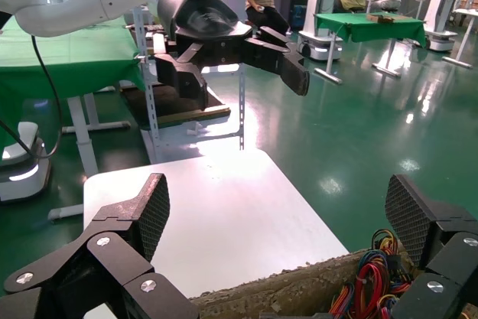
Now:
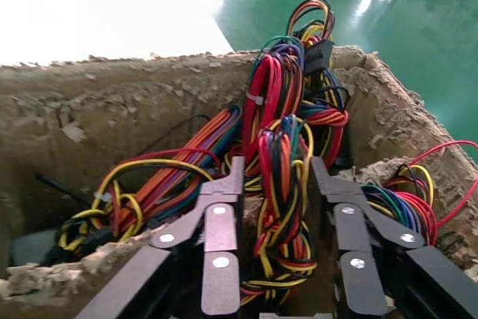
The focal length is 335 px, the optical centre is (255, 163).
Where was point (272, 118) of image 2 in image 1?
[374, 294]
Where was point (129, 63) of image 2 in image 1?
[300, 271]
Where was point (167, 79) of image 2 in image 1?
[316, 275]
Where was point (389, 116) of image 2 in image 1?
hidden
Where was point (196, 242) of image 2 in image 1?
on the gripper
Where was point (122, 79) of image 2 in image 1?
[297, 279]
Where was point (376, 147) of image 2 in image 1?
hidden
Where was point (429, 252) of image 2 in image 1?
on the gripper
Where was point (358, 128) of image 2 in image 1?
hidden
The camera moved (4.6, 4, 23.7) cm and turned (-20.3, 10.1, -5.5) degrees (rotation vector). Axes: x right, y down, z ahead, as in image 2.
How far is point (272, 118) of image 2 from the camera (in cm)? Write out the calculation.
Match in image 1: (374, 294)
Lens distortion: small
Without the rotation = (374, 294) rotated by (20.3, -10.1, 5.5) degrees = (298, 173)
Shift in y = 173 − 118 = 55 px
Pixels from centre = 173 − 163 = 10 px
Depth = (focal length × move down − pixels from centre × move ahead) / shift = (335 × 4 − 10 × 23.7) / 55 = (1340 − 237) / 55 = 1103 / 55 = 20.1 cm
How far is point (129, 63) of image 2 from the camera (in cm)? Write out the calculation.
Match in image 1: (300, 271)
Lens distortion: small
Without the rotation = (300, 271) rotated by (20.3, -10.1, 5.5) degrees = (235, 149)
Shift in x = 235 − 129 = 106 px
Pixels from centre = 235 − 255 = -20 px
Depth = (focal length × move right − pixels from centre × move ahead) / shift = (335 × 4.6 − (-20) × 23.7) / 106 = (1541 − (-474)) / 106 = 2015 / 106 = 19.0 cm
